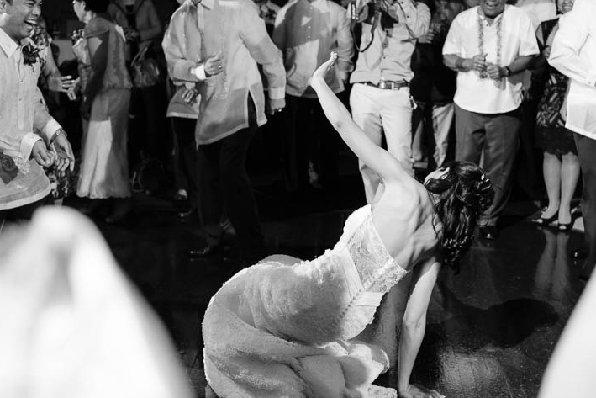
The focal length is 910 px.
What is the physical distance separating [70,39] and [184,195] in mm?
2627

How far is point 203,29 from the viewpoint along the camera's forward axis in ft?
16.8

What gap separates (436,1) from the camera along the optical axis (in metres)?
6.90

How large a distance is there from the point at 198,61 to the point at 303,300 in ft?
7.28

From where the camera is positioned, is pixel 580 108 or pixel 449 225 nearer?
pixel 449 225

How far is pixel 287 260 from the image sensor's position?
3794mm

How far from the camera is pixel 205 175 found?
17.6 feet

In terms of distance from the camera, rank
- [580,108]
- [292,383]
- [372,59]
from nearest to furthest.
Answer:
[292,383], [580,108], [372,59]

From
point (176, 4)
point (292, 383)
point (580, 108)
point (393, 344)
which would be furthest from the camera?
point (176, 4)

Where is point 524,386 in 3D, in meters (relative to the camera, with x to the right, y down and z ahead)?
(0.93, 0.77, 3.73)

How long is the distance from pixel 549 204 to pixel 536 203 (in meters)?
0.53

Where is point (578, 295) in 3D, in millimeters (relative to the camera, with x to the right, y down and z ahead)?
(1497, 515, 4842)

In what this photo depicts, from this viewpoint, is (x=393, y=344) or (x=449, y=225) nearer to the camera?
(x=449, y=225)

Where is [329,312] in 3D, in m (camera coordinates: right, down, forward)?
(0.12, 0.43, 3.40)

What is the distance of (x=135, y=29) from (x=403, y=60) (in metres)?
2.70

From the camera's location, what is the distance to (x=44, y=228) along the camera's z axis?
707 millimetres

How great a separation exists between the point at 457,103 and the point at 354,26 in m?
0.87

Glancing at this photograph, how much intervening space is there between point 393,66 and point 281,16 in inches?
54.7

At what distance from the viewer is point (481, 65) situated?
5.74 m

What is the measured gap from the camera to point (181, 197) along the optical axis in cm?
682

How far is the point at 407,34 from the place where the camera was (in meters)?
5.90

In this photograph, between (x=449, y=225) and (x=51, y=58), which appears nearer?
(x=449, y=225)

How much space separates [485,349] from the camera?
4.09 meters
